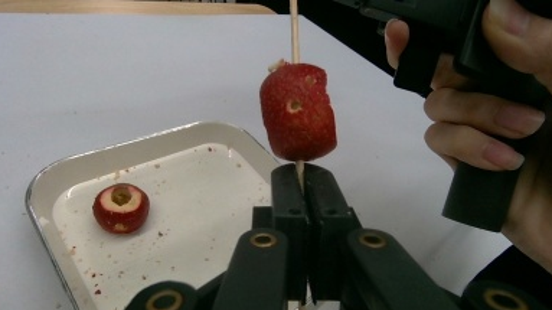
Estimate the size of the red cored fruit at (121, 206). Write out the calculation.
Actual span ≈ 2.8 cm
Edges: (121, 183), (121, 232)
Apparent span = 232 - 183 = 49 px
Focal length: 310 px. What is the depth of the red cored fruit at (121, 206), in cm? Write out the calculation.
Depth = focal length × actual span / apparent span = 310 × 2.8 / 49 = 17.7 cm
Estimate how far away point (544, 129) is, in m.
0.142
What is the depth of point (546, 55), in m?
0.113
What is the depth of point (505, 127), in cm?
13.5
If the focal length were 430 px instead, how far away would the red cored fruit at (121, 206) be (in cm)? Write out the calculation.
Depth = focal length × actual span / apparent span = 430 × 2.8 / 49 = 24.6 cm
